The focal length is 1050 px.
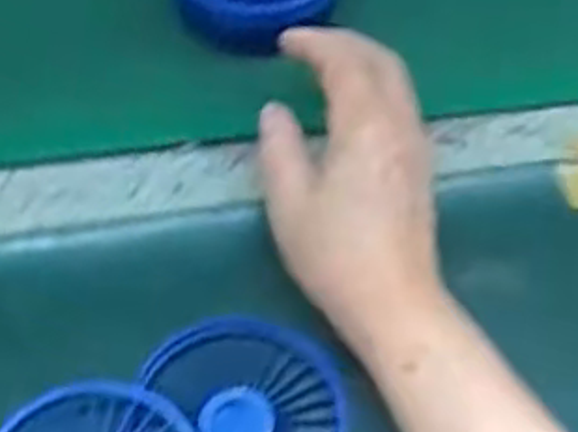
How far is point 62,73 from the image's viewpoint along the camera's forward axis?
1066mm

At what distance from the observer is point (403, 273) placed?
405 mm

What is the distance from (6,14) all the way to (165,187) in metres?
0.635

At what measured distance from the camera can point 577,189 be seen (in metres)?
0.492

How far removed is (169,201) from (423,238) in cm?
12.1

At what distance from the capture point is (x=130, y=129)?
3.601 feet

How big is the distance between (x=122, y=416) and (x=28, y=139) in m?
0.705

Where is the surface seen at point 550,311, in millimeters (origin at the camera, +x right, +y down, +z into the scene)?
(118, 43, 468)

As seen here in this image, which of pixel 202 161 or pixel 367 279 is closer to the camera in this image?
pixel 367 279

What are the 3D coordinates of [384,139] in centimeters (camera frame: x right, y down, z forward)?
(3.9, -3.1, 42.5)

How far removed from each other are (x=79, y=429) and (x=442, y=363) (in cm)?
13.9

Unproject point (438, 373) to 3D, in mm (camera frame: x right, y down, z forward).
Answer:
(55, 58, 385)

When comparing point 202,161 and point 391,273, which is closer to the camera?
point 391,273

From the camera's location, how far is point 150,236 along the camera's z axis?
0.470 metres

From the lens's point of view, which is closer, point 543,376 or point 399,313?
point 399,313

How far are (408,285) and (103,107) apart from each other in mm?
751

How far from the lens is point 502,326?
46.4 centimetres

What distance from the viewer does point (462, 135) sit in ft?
1.665

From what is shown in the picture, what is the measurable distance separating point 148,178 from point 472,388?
18.5cm

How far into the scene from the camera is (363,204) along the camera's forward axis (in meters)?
0.415

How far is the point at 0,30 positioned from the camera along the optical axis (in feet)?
3.427
